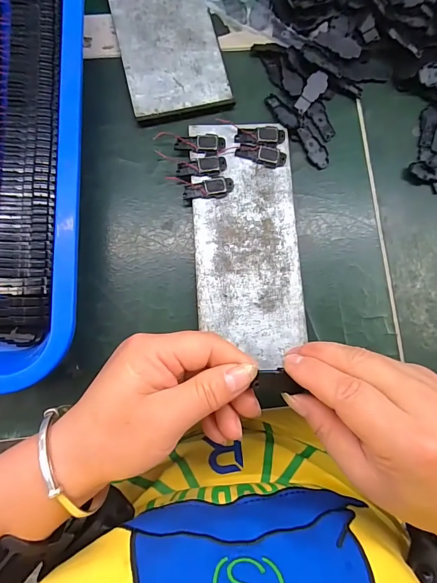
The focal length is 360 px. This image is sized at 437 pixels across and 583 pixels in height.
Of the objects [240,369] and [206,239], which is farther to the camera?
[206,239]

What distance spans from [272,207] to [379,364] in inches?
5.70

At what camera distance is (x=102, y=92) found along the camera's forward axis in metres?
0.298

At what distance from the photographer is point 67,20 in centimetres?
25.3

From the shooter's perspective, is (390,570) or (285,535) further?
(285,535)

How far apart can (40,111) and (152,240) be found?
127 millimetres

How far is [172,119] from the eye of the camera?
0.291 meters

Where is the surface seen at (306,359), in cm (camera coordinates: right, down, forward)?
(4.9, 3.8, 20.2)

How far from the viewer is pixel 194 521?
0.715ft

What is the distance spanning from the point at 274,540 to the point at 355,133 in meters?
0.303

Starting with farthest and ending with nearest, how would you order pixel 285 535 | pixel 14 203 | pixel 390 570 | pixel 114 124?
pixel 114 124
pixel 14 203
pixel 285 535
pixel 390 570

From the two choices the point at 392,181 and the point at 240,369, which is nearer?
the point at 240,369

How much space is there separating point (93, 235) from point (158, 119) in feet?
0.351

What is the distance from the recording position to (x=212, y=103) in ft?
0.955

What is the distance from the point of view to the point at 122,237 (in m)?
0.279

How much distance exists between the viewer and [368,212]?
0.959 feet

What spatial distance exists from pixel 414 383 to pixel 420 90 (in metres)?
0.262

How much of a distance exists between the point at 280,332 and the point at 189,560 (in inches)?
5.85

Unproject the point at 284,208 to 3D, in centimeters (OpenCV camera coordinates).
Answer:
(5.1, -6.5, 28.2)

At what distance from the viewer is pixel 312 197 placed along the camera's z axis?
0.960 feet

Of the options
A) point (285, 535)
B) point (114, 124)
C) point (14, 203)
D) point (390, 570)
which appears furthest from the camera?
point (114, 124)

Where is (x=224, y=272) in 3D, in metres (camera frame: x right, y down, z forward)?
(0.004, -0.014, 0.271)

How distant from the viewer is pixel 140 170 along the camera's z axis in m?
0.289
